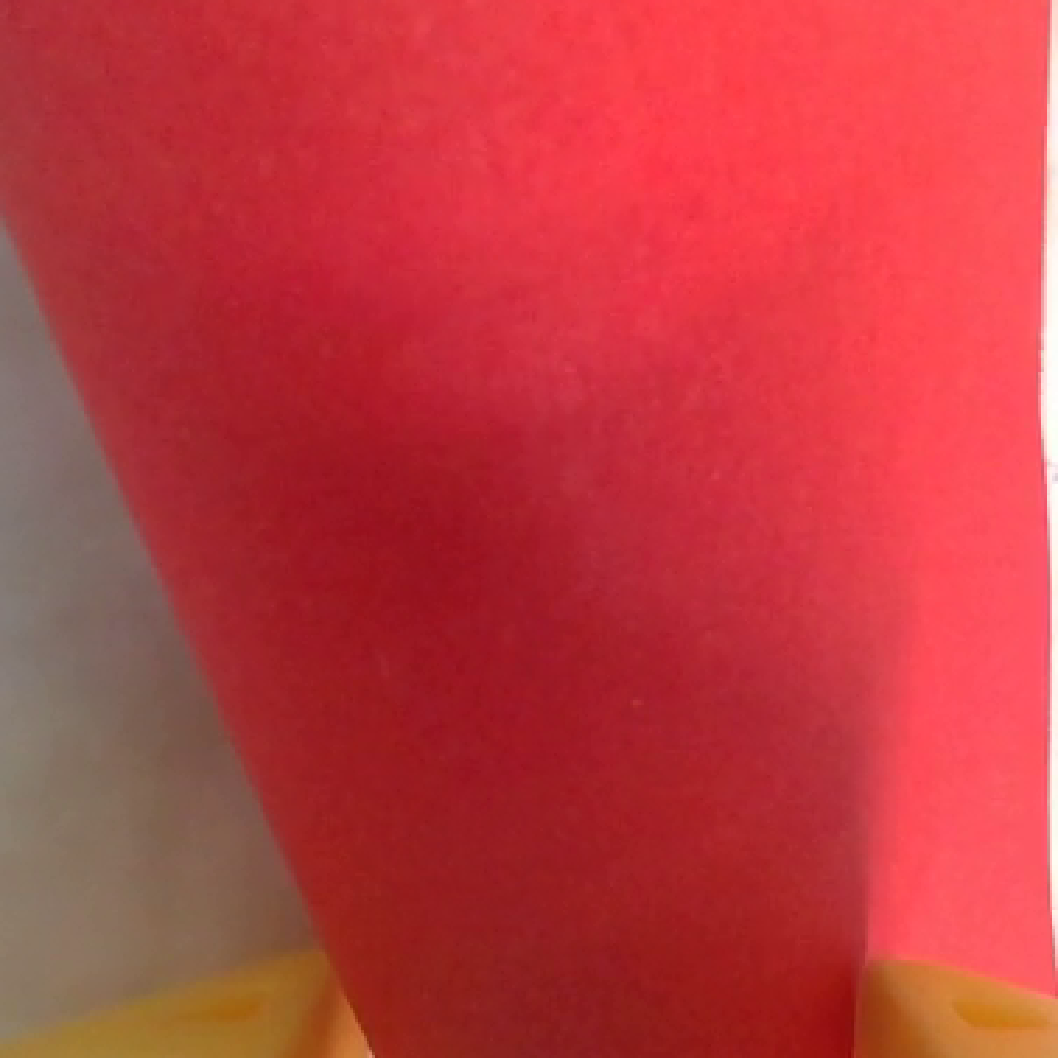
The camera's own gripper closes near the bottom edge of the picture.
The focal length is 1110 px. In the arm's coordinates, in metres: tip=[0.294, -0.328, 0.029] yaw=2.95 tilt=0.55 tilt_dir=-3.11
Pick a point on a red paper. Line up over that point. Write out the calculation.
Red paper: at (544, 300)
Where the gripper would land: (612, 1007)
Gap right in the image ≈ -0.006 m
Gap up in the image ≈ 0.058 m
Image right, in the arm's axes = (cos(yaw), sin(yaw)) = (cos(2.95), sin(2.95)) = (-0.982, 0.190)
Image up, in the arm's axes = (-sin(yaw), cos(yaw)) = (-0.190, -0.982)
Move = gap right × image right + gap up × image up = -0.006 × (-0.982, 0.190) + 0.058 × (-0.190, -0.982) = (-0.005, -0.058) m
Target = tip + move = (0.294, -0.328) + (-0.005, -0.058) = (0.289, -0.386) m
Length of the move = √((-0.005)² + (-0.058)²) = 0.058 m
Lined up to begin with (within 0.02 m)? 0.058 ≥ 0.02, so no
